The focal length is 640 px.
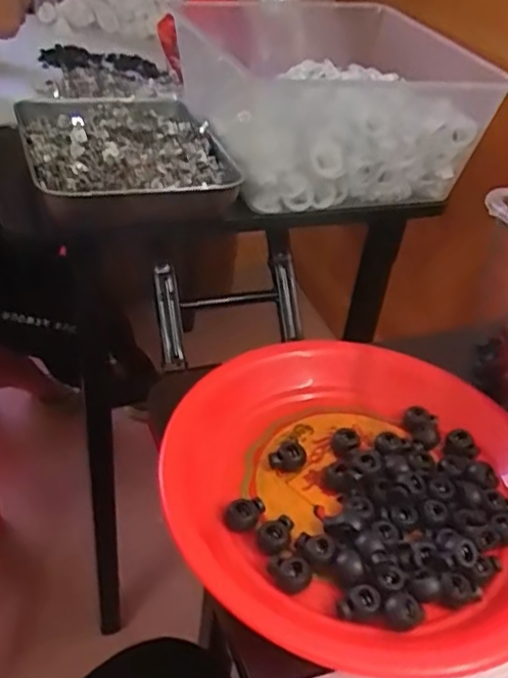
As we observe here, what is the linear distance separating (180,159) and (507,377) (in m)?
0.39

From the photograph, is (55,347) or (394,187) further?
(55,347)

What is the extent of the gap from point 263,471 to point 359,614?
0.10 metres

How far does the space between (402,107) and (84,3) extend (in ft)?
2.30

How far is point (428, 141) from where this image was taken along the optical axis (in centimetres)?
67.4

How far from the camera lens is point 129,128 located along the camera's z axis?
0.74m

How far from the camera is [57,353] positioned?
3.529 ft

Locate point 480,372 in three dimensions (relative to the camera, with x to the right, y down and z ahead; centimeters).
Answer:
(16.1, 2.4, 45.5)

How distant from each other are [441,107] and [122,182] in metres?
0.33

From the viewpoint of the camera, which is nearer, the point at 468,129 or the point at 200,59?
the point at 468,129

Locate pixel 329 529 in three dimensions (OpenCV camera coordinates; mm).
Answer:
(41, 104, 351)

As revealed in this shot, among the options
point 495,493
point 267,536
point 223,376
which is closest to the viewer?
point 267,536

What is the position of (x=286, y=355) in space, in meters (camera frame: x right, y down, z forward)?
(0.023, 0.011, 0.446)

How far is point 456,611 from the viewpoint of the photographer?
0.33m

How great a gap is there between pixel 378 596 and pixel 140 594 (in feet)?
2.92

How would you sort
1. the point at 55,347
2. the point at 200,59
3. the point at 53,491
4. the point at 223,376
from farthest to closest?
1. the point at 53,491
2. the point at 55,347
3. the point at 200,59
4. the point at 223,376

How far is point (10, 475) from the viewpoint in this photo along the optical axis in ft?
4.48

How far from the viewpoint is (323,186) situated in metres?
0.67

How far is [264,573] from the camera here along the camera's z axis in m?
0.34

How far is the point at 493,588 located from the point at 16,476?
47.65 inches

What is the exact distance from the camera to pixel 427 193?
72.1 centimetres

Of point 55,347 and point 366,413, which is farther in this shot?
point 55,347

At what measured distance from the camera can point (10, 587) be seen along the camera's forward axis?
41.23 inches
